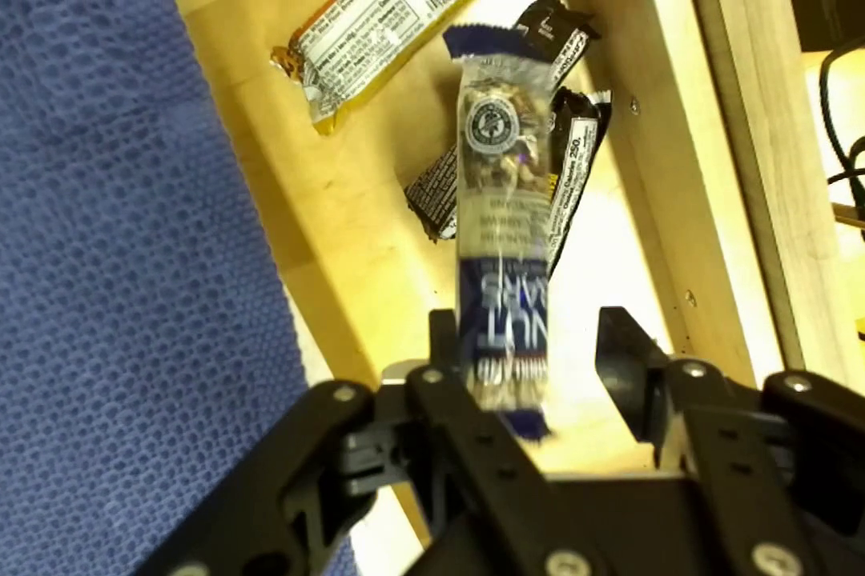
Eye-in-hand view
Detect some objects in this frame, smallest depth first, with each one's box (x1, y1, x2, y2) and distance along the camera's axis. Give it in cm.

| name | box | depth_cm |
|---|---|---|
| wooden drawer | [182, 0, 864, 470] | 23.1 |
| yellow wrapped snack bar | [271, 0, 469, 134] | 27.1 |

